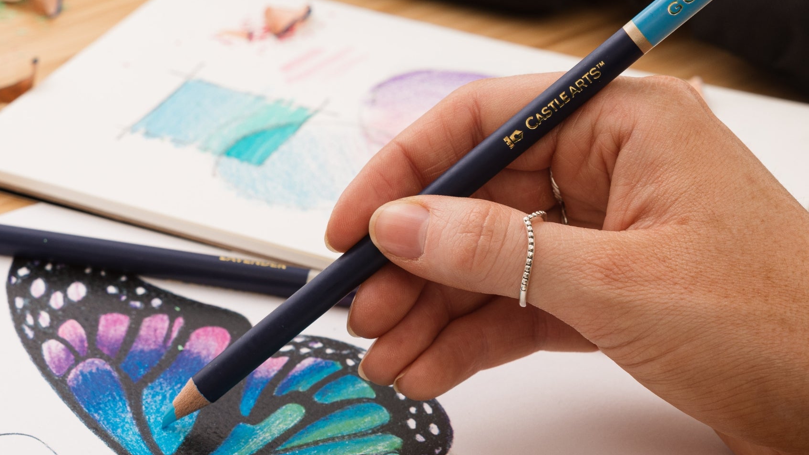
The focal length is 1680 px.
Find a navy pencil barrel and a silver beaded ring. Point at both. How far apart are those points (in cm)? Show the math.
Navy pencil barrel: pixel (65, 250), depth: about 43.0 cm
Silver beaded ring: pixel (529, 253), depth: about 36.8 cm
Difference across the image: about 11.0 cm
Depth difference = 43.0 - 36.8 = 6.2 cm
Distance = sqrt(difference across the image^2 + depth difference^2) = sqrt(11.0^2 + 6.2^2) = 12.6 cm
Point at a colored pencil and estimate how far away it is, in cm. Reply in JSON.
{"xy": [486, 159], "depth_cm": 38.8}
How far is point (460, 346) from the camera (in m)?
0.399
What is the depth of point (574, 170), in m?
0.405
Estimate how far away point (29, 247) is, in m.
0.431
